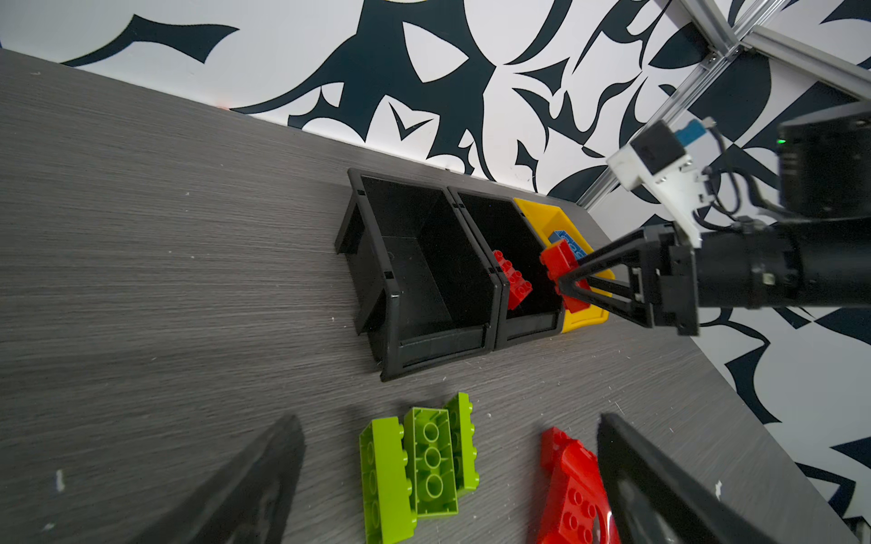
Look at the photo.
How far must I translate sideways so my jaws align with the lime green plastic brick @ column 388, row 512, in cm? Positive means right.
-3.3
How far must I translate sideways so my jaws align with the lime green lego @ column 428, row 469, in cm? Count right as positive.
-1.1
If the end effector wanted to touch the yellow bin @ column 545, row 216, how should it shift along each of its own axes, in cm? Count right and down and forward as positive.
[+16.6, +7.3, +40.8]
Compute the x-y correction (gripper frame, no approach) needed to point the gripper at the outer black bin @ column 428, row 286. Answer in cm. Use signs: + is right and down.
[-1.8, +9.9]
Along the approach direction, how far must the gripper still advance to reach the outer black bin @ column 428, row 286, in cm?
24.7
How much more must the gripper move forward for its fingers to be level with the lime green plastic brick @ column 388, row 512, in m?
0.035
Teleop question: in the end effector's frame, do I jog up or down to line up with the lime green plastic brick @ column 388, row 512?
down
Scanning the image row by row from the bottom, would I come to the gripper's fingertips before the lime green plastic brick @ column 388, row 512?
no
